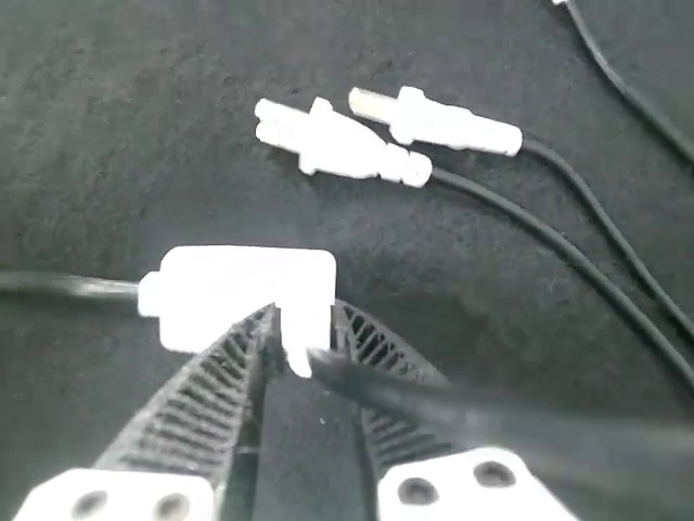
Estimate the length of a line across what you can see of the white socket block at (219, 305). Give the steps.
Actual span ≈ 5.4 cm
Edges: (138, 299), (329, 314)
Span in the image = √((329 - 138)² + (314 - 299)²) = 192 px
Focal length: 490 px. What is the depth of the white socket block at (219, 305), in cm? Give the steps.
Depth = focal length · actual span / span in the image = 490 · 5.4 / 192 = 13.8 cm
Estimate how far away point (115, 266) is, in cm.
15.8
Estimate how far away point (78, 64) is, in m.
0.16
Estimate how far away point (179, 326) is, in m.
0.14
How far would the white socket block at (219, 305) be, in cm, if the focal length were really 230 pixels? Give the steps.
Depth = focal length · actual span / span in the image = 230 · 5.4 / 192 = 6.5 cm
